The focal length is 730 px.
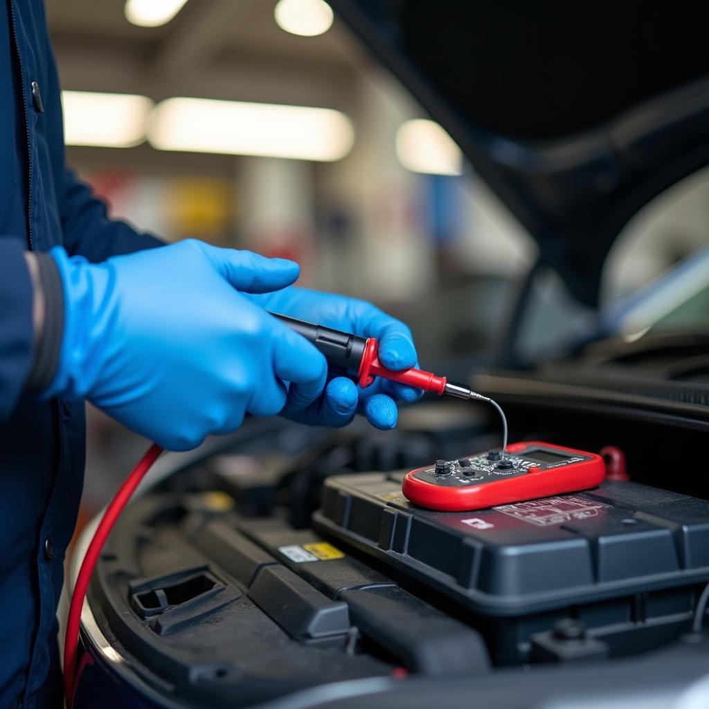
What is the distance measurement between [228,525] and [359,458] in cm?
28

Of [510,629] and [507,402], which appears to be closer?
[510,629]

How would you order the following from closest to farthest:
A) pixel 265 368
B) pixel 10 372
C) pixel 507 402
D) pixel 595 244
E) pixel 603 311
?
1. pixel 10 372
2. pixel 265 368
3. pixel 507 402
4. pixel 595 244
5. pixel 603 311

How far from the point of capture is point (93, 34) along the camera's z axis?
5.88m

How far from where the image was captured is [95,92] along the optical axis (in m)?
6.32

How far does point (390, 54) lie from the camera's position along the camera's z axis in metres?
1.34

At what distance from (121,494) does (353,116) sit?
719cm

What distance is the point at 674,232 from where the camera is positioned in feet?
30.9

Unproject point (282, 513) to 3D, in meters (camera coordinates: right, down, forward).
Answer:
(-0.13, 0.29, 1.31)

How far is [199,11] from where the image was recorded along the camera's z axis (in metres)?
5.18

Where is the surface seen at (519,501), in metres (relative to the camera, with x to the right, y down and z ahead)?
(0.19, 0.17, 0.83)

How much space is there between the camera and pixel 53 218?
967mm

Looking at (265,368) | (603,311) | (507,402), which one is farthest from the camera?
(603,311)

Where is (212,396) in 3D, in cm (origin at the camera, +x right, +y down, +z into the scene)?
(-15, 4, 76)

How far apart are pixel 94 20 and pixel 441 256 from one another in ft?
14.4

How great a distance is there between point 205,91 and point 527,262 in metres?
5.76

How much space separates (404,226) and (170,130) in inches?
103

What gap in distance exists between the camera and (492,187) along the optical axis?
148 centimetres

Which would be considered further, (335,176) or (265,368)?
(335,176)

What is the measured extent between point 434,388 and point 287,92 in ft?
21.8

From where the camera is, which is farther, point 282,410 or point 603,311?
point 603,311

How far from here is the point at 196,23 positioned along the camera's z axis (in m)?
5.34

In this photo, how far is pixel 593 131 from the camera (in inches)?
53.9
